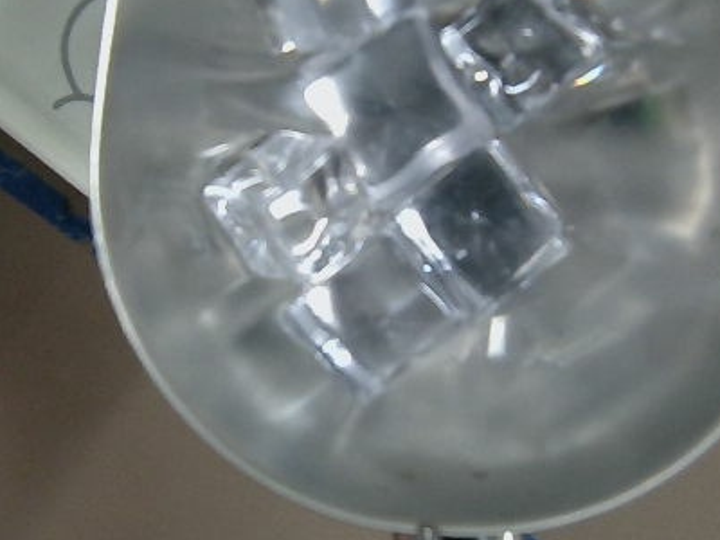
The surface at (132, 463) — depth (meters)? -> 0.282 meters
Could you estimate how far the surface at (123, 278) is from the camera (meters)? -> 0.127 meters
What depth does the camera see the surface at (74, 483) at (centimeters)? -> 28.0 centimeters
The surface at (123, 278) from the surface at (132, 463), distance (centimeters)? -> 17.3 centimeters
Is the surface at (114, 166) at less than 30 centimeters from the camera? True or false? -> true
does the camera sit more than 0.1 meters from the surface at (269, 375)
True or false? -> true
